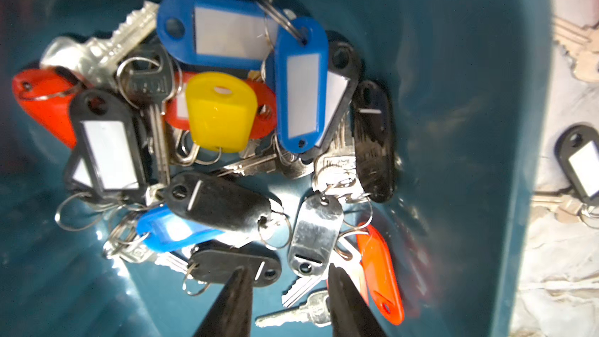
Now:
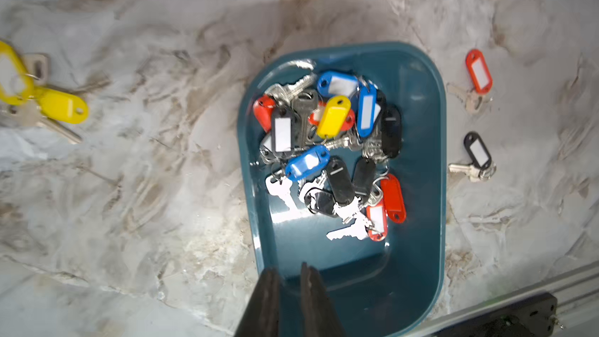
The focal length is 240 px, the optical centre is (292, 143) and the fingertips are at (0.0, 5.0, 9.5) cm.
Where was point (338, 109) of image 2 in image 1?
[224, 109]
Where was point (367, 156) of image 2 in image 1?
[323, 190]
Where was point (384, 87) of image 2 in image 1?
[356, 28]
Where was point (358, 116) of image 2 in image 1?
[281, 108]
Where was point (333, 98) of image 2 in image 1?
[207, 73]
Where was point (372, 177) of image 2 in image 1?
[335, 235]
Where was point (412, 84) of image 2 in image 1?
[432, 23]
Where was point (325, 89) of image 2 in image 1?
[184, 43]
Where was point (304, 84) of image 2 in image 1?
[133, 34]
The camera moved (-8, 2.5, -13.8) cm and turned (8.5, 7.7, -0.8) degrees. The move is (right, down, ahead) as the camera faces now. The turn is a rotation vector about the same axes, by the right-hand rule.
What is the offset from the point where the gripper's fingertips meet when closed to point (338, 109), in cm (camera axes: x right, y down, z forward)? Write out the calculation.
Same point in image 1: (224, 109)
Lens distortion: small
With the camera's turn undone = (224, 109) rotated by (-8.5, -7.7, 0.8) degrees = (189, 143)
Shift in x = 189 − 338 = -149 px
Pixels from centre = 189 − 292 = -103 px
Depth = (focal length × move right − pixels from centre × move ahead) / shift = (240 × (-8) − (-103) × (-13.8)) / (-149) = (-1920 − 1421.4) / (-149) = -3341.4 / (-149) = 22.4 cm
Right of the camera ≈ 4.3 cm
Down from the camera ≈ -2.9 cm
From the fingertips = (right, down, depth) − fingertips = (4.3, -2.9, 22.4) − (0.0, 5.0, 9.5) = (4.3, -7.9, 12.9) cm
If I closed now, would that point be between the fingertips? no
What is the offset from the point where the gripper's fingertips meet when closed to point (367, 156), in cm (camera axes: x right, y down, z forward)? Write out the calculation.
Same point in image 1: (323, 190)
Lens distortion: small
With the camera's turn undone = (323, 190) rotated by (-8.5, -7.7, 0.8) degrees = (290, 228)
Shift in x = 290 − 367 = -77 px
Pixels from centre = 290 − 292 = -2 px
Depth = (focal length × move right − pixels from centre × move ahead) / shift = (240 × (-8) − (-2) × (-13.8)) / (-77) = (-1920 − 27.6) / (-77) = -1947.6 / (-77) = 25.3 cm
Right of the camera = (x − centre x) × depth / focal length = (367 − 292) × 25.3 / 240 = 7.9 cm
Down from the camera = (y − centre y) × depth / focal length = (156 − 143) × 25.3 / 240 = 1.4 cm
From the fingertips = (right, down, depth) − fingertips = (7.9, 1.4, 25.3) − (0.0, 5.0, 9.5) = (7.9, -3.6, 15.8) cm
If I closed now, would that point be between the fingertips? no
